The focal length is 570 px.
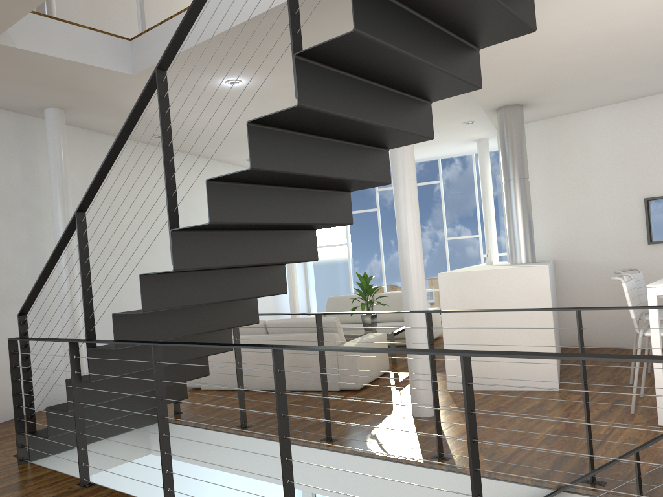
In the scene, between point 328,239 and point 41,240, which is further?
point 328,239

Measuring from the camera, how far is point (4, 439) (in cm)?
378

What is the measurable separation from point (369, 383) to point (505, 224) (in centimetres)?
236

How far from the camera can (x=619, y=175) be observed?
516 centimetres

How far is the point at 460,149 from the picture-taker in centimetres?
785

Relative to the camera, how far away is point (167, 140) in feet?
7.72

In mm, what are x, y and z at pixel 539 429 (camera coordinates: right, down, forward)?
(1107, 885, 3061)

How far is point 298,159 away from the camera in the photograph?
223 centimetres

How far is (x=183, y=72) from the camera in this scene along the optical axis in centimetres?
402

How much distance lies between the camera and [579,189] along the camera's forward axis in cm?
538

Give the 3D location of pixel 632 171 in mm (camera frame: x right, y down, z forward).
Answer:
(2675, -814, 5095)

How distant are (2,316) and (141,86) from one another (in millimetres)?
2036

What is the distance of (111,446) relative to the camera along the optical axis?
3879mm

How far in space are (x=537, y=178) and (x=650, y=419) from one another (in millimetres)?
3066

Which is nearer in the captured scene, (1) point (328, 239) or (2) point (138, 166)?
(2) point (138, 166)

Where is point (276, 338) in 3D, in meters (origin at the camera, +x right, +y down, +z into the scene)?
(-0.44, 0.60, 4.58)

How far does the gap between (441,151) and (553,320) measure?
171 inches

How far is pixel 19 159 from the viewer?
15.1ft

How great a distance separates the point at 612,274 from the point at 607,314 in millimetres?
373

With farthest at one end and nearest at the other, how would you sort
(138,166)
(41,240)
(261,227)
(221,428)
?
(138,166), (41,240), (221,428), (261,227)

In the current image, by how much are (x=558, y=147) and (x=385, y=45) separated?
4.15 m

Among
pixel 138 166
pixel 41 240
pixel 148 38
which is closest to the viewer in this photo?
pixel 148 38

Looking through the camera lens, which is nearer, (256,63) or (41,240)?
(256,63)
